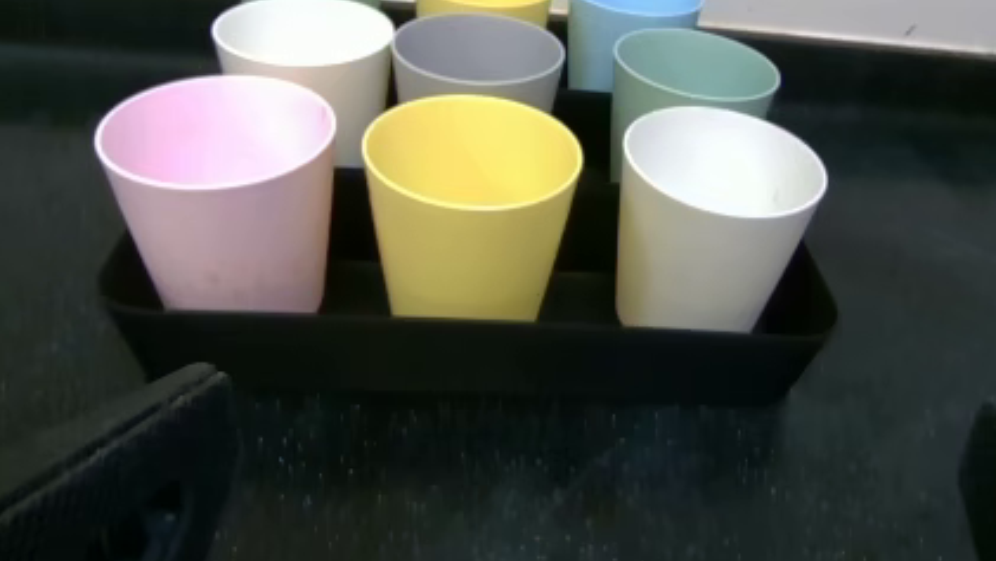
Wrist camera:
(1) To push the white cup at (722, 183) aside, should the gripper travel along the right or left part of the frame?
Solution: Right
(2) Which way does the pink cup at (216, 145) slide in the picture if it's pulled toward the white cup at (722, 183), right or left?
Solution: Right
